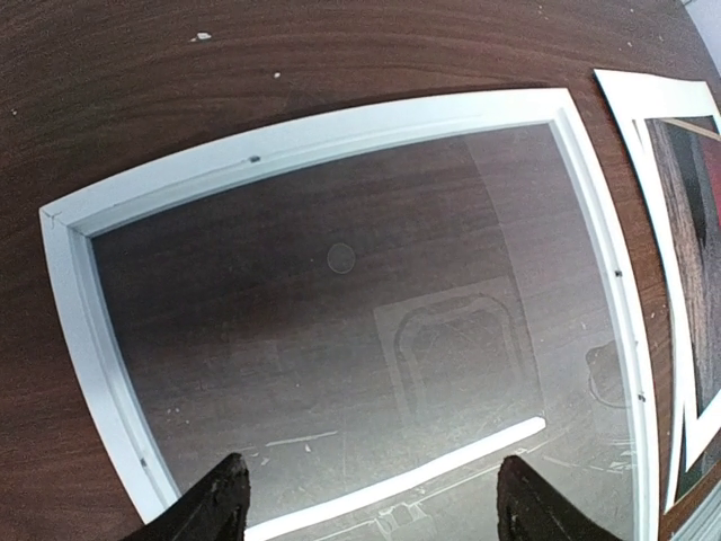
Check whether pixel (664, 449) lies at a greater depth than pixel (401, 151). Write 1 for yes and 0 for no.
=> 1
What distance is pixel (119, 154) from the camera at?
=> Roughly 162mm from the viewpoint.
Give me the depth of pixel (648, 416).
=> I'd say 241mm.
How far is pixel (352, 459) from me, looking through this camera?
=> Somewhere near 182mm.
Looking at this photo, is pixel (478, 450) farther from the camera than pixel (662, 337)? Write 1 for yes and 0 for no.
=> 0
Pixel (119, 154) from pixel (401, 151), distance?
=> Just about 154mm.
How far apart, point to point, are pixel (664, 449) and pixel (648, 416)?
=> About 63mm.
